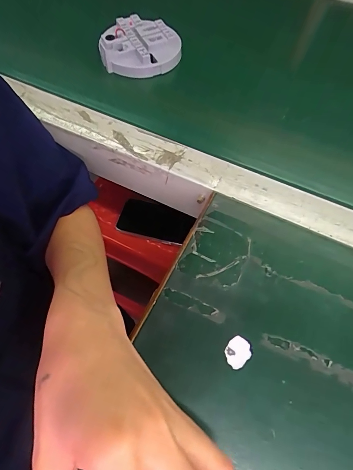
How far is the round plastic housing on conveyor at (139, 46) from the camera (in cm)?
38.4
